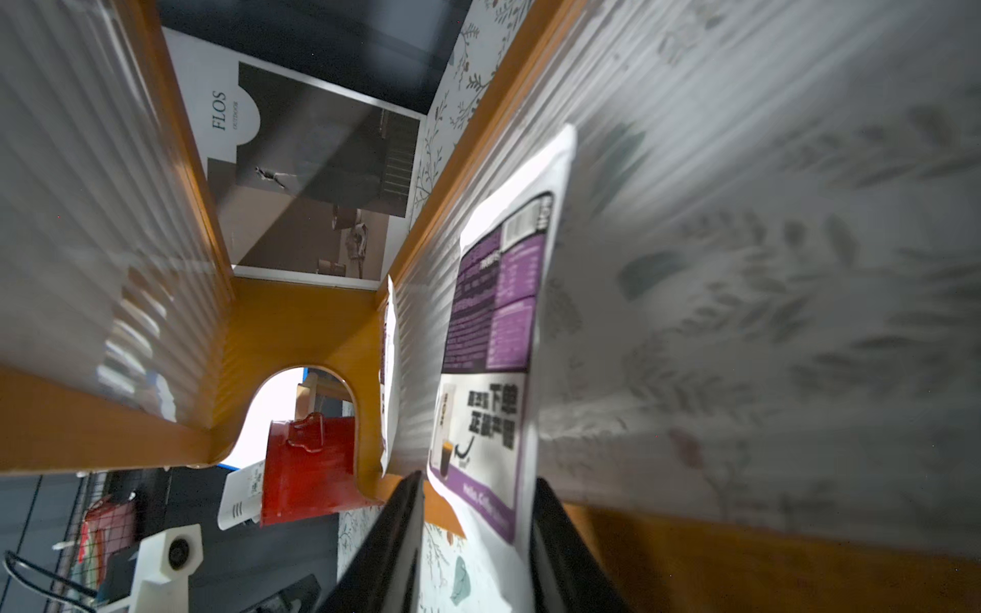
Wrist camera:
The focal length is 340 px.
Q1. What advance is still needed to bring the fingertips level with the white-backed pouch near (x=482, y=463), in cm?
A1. I'd say 1.4 centimeters.

